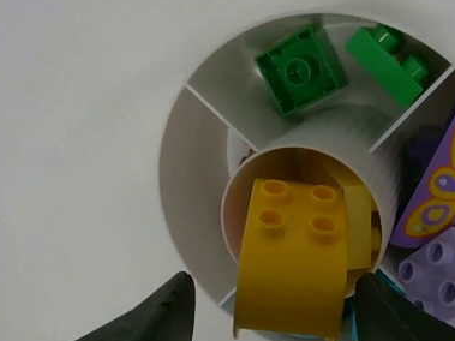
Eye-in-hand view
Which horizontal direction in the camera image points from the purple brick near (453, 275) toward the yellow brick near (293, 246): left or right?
left
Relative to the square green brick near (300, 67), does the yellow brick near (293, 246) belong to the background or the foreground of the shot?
the foreground
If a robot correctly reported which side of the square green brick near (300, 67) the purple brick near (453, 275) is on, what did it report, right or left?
right
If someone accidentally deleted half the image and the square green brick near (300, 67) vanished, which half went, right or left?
right
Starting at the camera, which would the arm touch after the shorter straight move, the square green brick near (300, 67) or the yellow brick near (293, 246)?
the yellow brick
